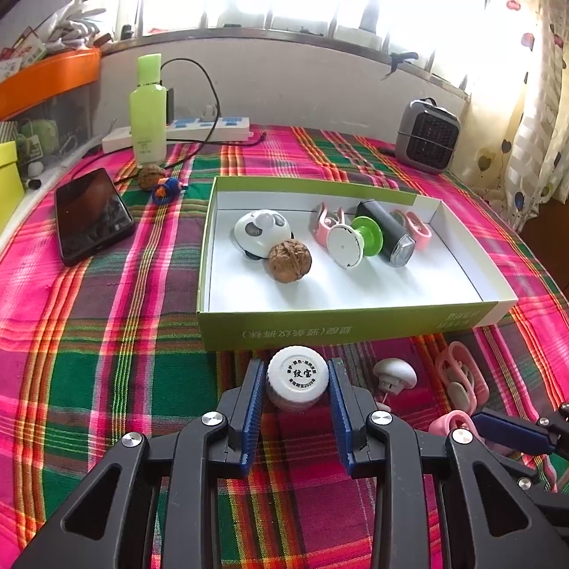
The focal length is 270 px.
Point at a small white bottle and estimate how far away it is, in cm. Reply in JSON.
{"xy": [297, 378], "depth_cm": 10.9}
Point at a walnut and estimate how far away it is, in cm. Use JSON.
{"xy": [289, 261], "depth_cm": 17.3}
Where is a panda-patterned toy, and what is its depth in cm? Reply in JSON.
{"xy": [260, 232], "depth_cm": 18.9}
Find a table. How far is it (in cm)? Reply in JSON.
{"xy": [76, 373], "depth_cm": 11.8}
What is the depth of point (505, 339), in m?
0.188
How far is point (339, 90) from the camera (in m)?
0.480
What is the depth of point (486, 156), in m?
0.536
